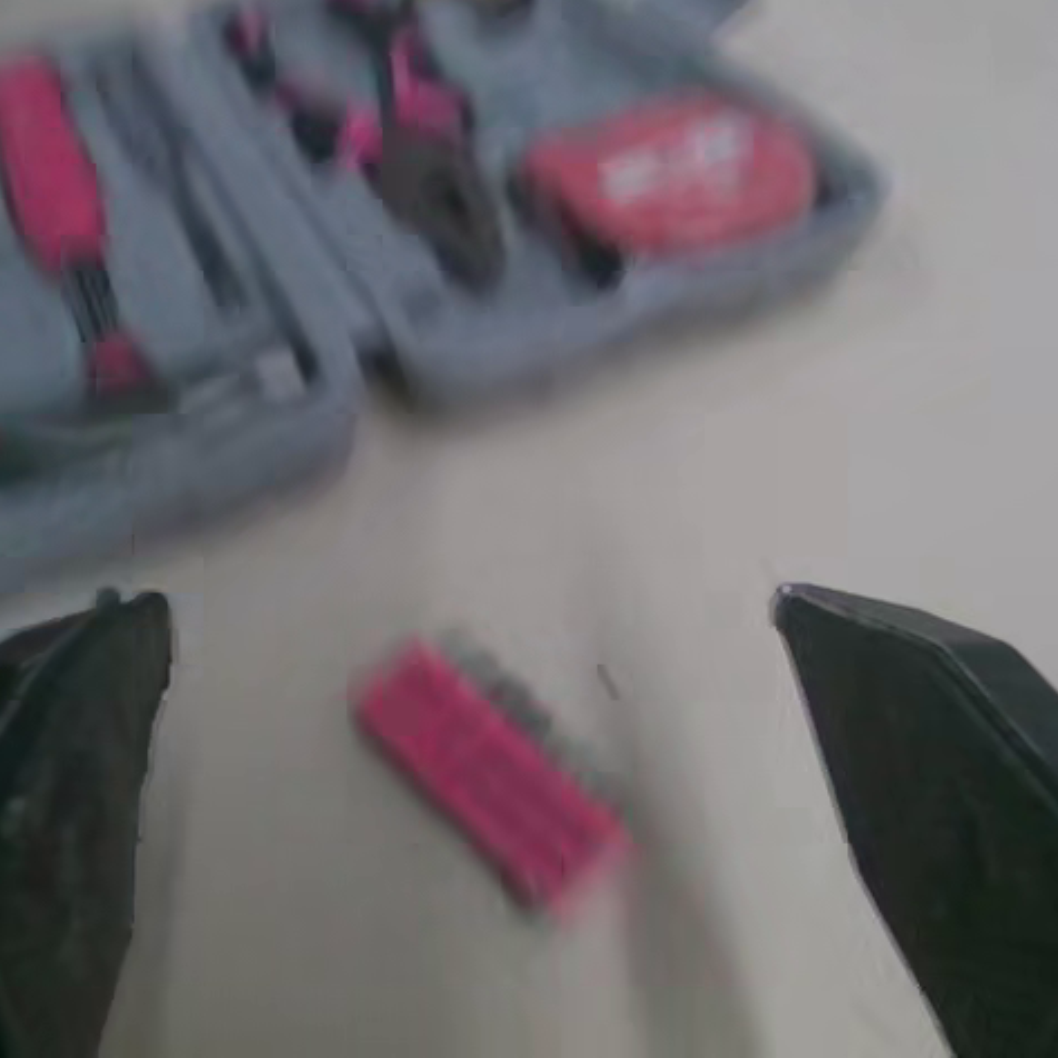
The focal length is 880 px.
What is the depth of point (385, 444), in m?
0.188
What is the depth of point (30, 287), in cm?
22.0
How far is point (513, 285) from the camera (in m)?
0.205
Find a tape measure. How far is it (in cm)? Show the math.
Position in the image: (690, 173)
Endpoints: (541, 205), (805, 145)
Size in pixels = √((805 − 541)² + (205 − 145)²) = 271 px
Real size ≈ 6.4 cm
Distance = focal length × real size / size in pixels = 880 × 6.4 / 271 = 20.8 cm
